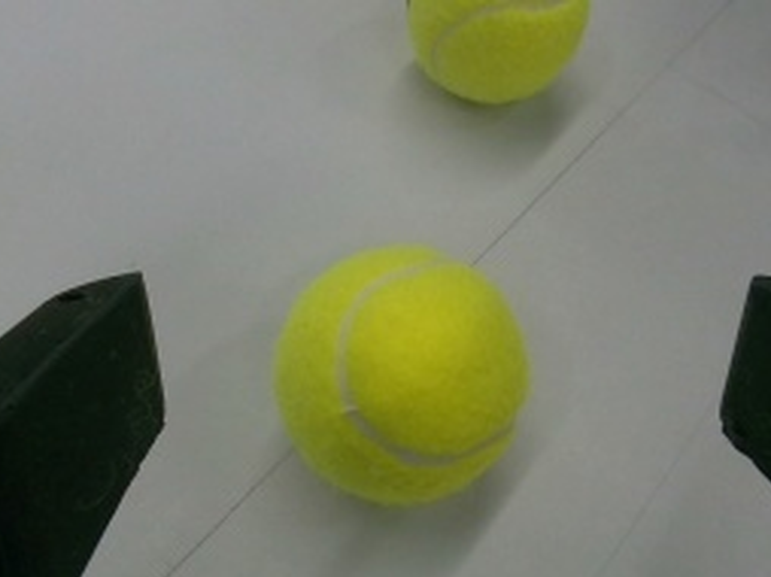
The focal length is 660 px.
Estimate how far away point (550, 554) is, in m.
0.19
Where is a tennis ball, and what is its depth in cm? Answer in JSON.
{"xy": [402, 372], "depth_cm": 14.5}
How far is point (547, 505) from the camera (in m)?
0.20
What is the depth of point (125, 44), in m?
0.27
